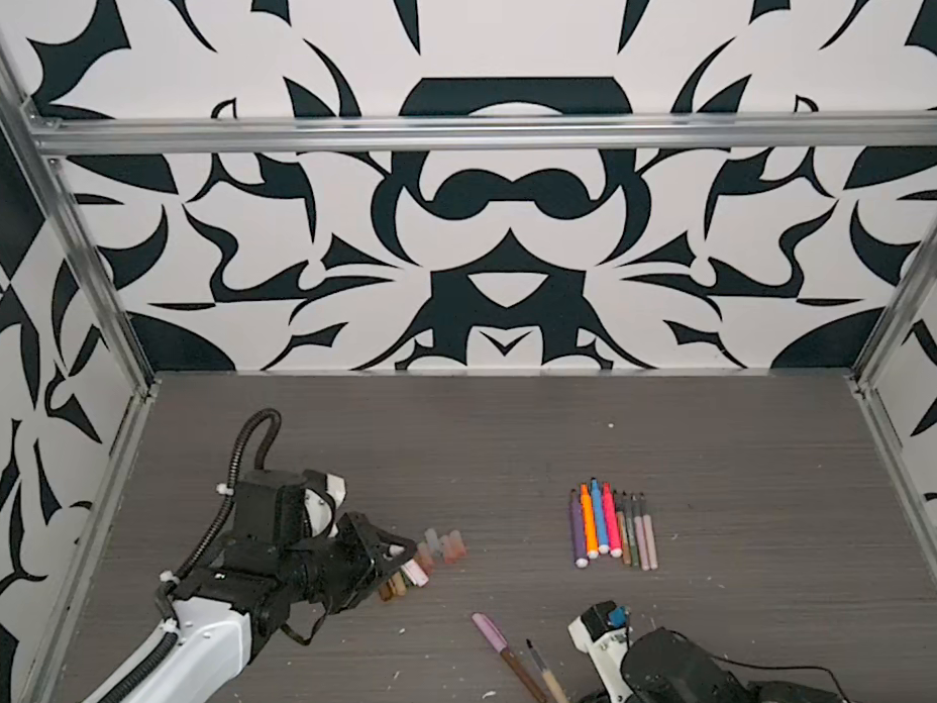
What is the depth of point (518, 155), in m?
0.995
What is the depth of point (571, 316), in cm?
119.0
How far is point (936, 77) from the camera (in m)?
0.913
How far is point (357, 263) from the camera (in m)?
1.116
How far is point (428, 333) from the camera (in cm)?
122.7
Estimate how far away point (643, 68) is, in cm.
90.9
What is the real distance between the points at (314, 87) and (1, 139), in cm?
38.5
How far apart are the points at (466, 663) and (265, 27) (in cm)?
76.9
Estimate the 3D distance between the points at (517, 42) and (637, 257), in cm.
35.4
